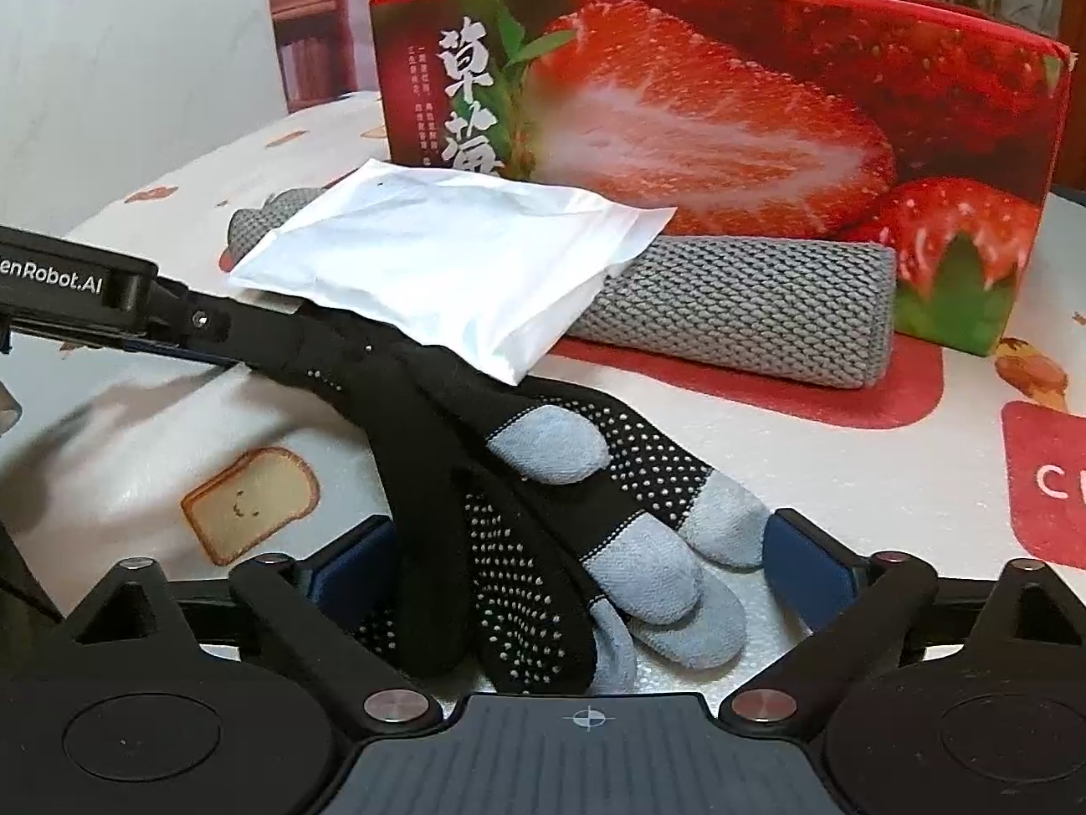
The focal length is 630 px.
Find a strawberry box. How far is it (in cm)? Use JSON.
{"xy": [761, 105], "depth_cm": 21.4}
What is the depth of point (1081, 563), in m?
0.141
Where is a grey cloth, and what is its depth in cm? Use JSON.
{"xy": [789, 310], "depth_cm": 20.4}
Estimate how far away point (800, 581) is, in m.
0.118
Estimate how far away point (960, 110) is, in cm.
17.6
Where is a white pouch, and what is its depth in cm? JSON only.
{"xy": [478, 264], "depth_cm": 22.3}
